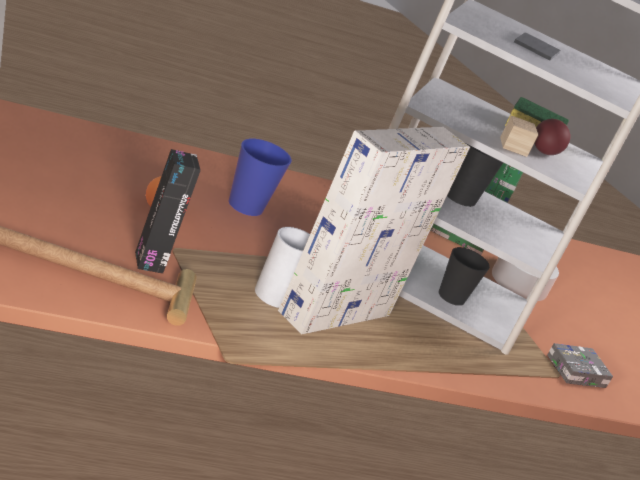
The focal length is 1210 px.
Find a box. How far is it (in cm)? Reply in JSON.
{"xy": [579, 365], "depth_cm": 193.1}
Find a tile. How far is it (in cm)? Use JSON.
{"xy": [537, 46], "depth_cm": 182.4}
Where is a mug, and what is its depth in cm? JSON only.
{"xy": [281, 265], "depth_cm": 176.1}
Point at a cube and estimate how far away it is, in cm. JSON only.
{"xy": [519, 136], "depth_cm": 182.5}
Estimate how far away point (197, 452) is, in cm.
288.4
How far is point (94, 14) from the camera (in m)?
4.970
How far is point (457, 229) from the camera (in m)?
1.883
